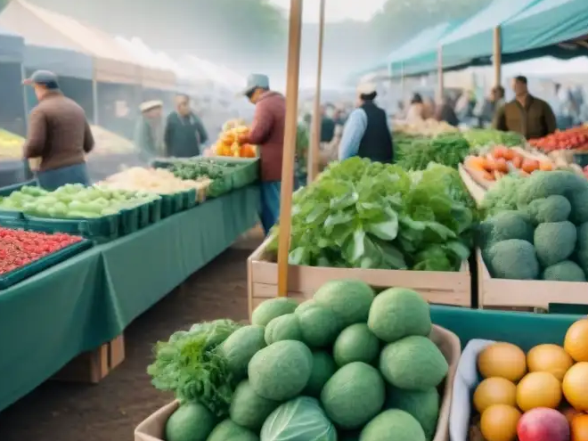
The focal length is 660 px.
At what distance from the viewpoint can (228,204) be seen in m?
6.10

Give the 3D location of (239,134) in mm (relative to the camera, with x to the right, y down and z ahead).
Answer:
(-606, -948, 7298)

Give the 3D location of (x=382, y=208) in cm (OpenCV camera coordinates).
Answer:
(32, -4, 236)

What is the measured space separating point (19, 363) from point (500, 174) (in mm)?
2990

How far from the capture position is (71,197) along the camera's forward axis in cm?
414

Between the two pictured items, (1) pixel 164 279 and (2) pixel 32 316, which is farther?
(1) pixel 164 279

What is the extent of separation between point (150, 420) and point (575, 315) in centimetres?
125

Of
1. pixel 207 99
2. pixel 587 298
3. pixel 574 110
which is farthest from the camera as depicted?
pixel 207 99

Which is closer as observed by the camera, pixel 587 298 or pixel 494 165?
pixel 587 298

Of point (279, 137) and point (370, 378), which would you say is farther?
point (279, 137)

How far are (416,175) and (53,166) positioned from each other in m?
3.15

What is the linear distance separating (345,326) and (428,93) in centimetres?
2815

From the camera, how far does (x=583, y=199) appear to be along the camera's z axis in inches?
89.6

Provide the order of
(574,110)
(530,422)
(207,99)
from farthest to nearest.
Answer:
(207,99)
(574,110)
(530,422)

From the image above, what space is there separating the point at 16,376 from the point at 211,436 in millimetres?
1686

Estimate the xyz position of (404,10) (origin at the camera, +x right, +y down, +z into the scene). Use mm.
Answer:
(13011, -24861, 77149)

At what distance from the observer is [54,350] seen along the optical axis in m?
3.16

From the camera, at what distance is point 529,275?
212 cm

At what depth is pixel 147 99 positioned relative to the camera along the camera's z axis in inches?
995

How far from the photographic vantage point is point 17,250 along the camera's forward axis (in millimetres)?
3164

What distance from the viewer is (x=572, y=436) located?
1500mm

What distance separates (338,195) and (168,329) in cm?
253

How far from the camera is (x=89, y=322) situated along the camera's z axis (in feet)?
11.6
